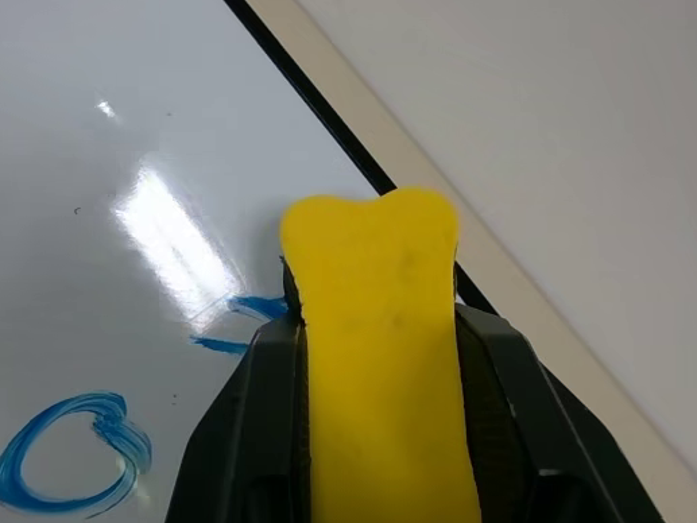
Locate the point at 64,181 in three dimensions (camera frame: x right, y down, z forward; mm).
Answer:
(-59, -17, 107)

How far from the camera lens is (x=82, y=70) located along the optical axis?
11.4 centimetres

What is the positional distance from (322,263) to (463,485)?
0.042 metres

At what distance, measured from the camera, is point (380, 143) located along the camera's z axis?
0.410 feet

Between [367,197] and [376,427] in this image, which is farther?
[367,197]

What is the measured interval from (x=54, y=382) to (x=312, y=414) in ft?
0.168

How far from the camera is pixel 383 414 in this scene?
0.082 m

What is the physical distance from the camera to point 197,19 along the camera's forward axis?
0.121 metres

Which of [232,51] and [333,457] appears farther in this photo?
[232,51]

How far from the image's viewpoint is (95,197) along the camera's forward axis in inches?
4.24

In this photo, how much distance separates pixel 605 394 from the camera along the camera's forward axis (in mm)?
116

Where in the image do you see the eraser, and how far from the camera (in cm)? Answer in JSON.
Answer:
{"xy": [384, 363], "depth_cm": 8.5}

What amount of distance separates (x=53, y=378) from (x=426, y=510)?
7.1cm

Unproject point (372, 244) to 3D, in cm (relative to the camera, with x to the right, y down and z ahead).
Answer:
(0.4, -0.3, 9.6)

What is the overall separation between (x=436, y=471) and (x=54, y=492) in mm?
66

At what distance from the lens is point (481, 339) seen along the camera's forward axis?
0.081 m

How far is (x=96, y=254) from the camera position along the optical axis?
10.5 centimetres

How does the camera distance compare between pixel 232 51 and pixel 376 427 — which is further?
pixel 232 51
